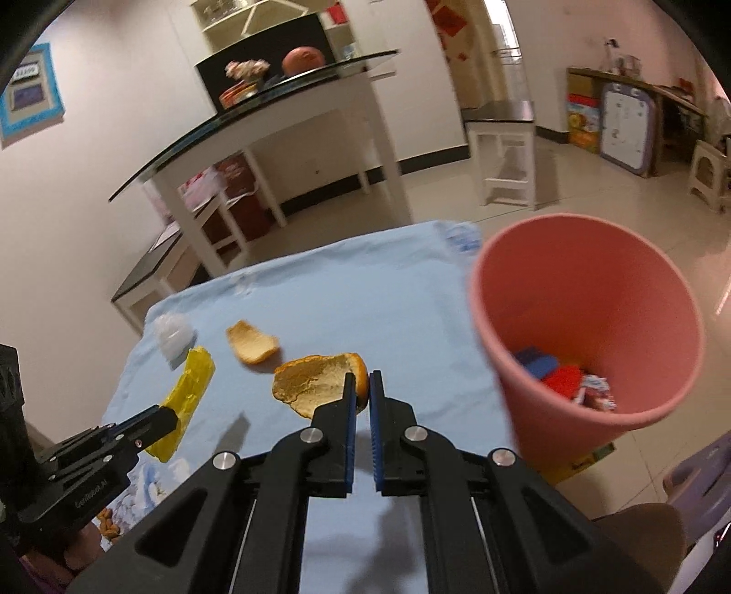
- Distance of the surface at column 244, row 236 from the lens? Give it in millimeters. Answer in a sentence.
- Looking through the camera, the surface at column 244, row 236 is about 1729 mm away.
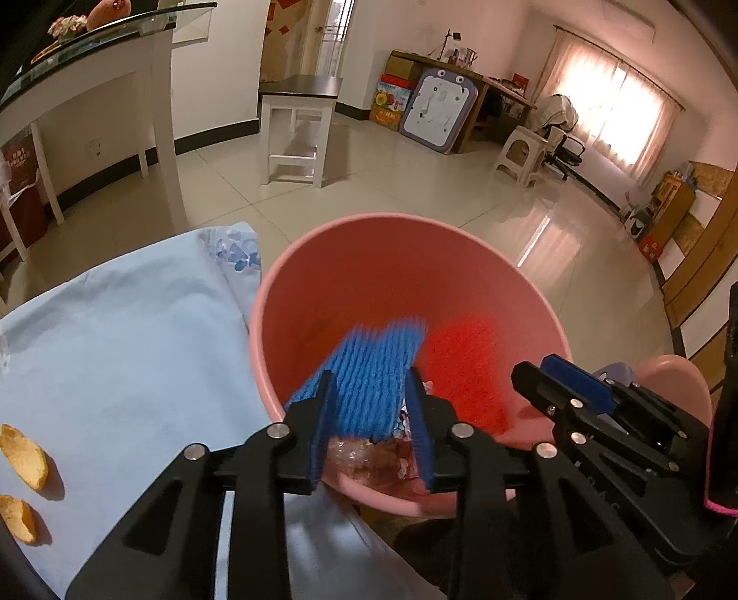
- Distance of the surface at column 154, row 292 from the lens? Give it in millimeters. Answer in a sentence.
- Looking through the camera, the surface at column 154, row 292 is about 164 mm away.
